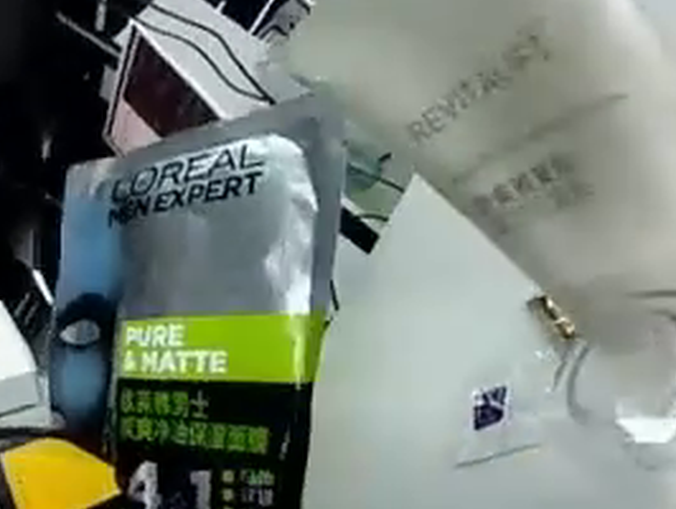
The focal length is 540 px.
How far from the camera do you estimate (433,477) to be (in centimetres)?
26.8

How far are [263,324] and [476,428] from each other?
18.2cm

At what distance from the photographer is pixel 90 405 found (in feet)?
0.51

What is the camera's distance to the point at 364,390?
0.40m

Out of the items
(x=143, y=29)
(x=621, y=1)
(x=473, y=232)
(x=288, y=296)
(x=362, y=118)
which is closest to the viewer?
(x=621, y=1)

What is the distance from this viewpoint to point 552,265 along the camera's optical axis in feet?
0.30

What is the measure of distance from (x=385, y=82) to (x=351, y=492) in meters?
0.29

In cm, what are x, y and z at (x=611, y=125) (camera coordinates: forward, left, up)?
(6.6, -3.8, 1.9)

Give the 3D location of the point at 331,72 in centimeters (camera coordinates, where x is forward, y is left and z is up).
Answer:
(8.9, 0.1, 3.2)

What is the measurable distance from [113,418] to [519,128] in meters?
0.14

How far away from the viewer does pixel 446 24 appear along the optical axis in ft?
0.23

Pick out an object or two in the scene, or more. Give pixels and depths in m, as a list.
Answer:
- white Revitalift tube (514, 92): 0.072 m

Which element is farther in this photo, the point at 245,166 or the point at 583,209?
the point at 245,166

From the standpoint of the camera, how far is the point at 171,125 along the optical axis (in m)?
0.65

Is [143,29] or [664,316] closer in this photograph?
[664,316]

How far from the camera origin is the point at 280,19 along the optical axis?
5.17 meters

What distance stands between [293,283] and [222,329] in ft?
0.07

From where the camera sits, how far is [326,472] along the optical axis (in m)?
0.36
